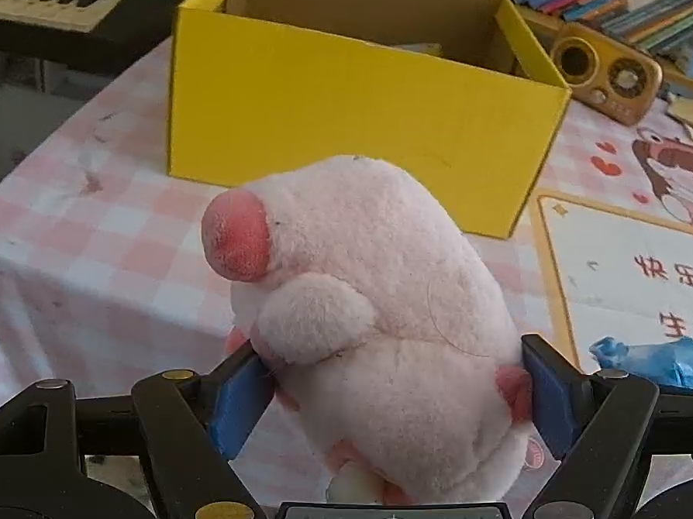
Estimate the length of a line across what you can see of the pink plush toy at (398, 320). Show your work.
True size ≈ 5.8 cm
Endpoints: (284, 396), (484, 264)
Size in the image = sqrt((484 - 284)^2 + (396 - 264)^2) = 240 px
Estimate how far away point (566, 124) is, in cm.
60.7
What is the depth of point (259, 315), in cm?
12.7
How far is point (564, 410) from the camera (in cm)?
10.6
